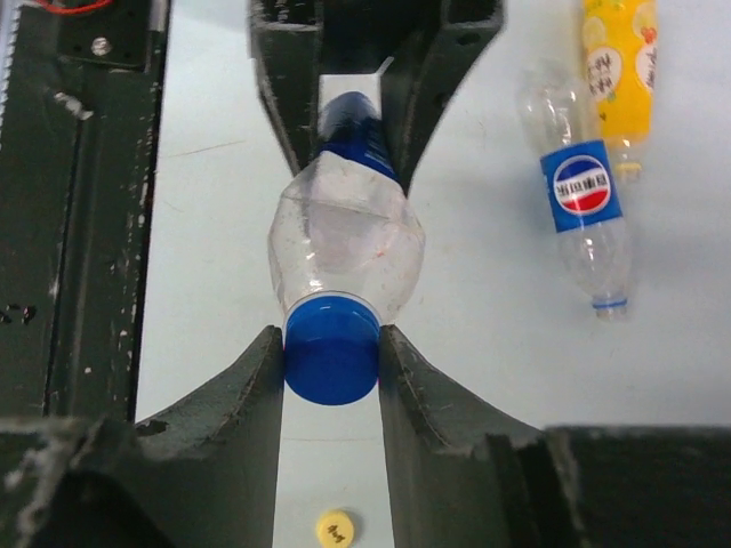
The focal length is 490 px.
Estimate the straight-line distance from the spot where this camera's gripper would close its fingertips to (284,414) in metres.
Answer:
0.29

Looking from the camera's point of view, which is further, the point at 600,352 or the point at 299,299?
the point at 600,352

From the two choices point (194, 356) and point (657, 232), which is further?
point (657, 232)

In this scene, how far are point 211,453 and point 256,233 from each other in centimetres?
37.3

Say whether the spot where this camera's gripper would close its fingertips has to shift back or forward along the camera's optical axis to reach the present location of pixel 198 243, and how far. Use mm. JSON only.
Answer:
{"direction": "forward", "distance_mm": 263}

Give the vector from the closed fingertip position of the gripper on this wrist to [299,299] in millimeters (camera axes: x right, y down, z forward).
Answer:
(-11, -10, 12)

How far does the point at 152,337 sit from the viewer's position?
0.39 metres

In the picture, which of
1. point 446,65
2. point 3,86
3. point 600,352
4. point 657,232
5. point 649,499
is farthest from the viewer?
point 657,232

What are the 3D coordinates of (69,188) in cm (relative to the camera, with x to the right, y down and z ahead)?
(-24.3, -7.0, 38.6)

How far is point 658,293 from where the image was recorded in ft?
1.74

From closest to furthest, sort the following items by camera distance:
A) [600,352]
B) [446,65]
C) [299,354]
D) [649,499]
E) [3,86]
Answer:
[649,499] → [299,354] → [446,65] → [3,86] → [600,352]

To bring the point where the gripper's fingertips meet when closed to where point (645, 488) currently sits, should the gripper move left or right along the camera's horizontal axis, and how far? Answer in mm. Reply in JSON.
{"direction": "right", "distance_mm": 29}

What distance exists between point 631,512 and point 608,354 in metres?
0.53

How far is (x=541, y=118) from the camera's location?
0.51 metres

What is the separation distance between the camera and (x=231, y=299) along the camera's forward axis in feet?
1.35

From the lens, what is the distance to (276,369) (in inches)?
5.16

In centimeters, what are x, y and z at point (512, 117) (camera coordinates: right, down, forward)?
(15.0, -16.1, 51.5)

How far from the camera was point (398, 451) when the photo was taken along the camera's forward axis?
108 millimetres

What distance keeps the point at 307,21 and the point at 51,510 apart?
5.78 inches

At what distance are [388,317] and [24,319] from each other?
13.01 inches

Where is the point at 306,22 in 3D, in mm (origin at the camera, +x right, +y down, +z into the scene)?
(-18, -76, 147)

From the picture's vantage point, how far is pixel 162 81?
430 millimetres

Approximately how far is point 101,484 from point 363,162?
0.17m

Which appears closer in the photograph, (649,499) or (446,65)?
(649,499)

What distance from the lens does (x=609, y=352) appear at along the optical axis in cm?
50.3

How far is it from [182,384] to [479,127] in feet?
1.22

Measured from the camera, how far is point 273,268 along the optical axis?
0.18 metres
